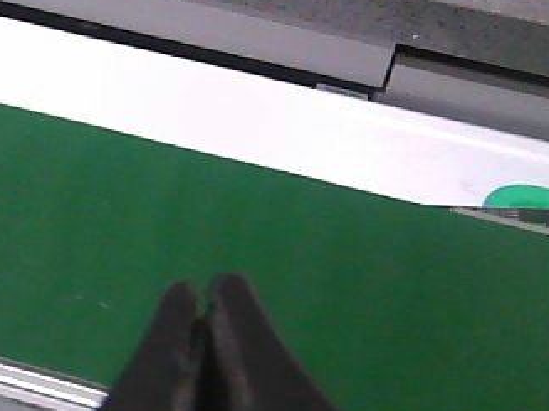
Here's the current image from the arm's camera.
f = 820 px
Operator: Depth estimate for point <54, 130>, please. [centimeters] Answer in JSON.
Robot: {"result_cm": 42.0}
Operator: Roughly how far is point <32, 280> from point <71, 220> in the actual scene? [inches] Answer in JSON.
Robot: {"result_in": 1.5}
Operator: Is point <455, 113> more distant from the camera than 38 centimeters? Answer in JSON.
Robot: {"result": true}
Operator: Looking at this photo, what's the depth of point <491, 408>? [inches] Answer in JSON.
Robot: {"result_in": 13.8}
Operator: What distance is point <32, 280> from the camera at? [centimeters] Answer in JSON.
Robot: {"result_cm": 35.2}
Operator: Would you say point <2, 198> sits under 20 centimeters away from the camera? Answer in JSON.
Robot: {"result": false}
